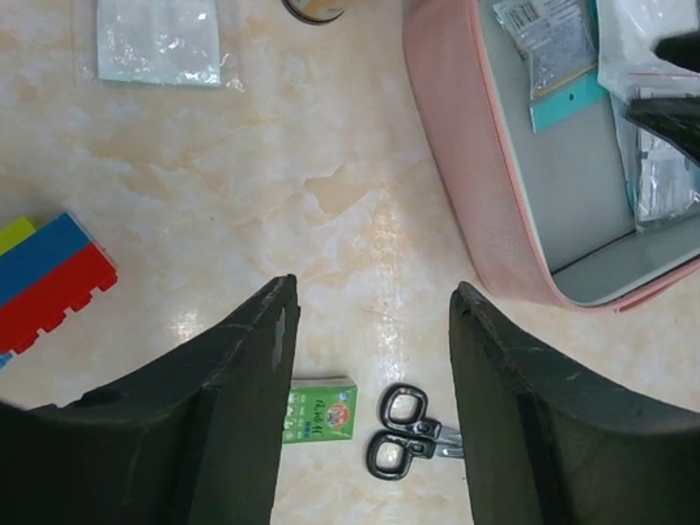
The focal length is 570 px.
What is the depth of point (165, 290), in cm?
32.2
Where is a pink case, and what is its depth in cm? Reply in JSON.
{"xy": [445, 46], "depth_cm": 32.7}
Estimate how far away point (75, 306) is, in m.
0.279
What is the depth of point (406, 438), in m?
0.377
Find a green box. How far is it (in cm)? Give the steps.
Pixel: (323, 398)
Edge pixels: (317, 379), (321, 440)
Apparent size = sqrt((321 - 317)**2 + (440 - 379)**2) = 61 px
True size ~ 3.8 cm
Distance = focal length * true size / apparent size = 570 * 3.8 / 61 = 35.5 cm
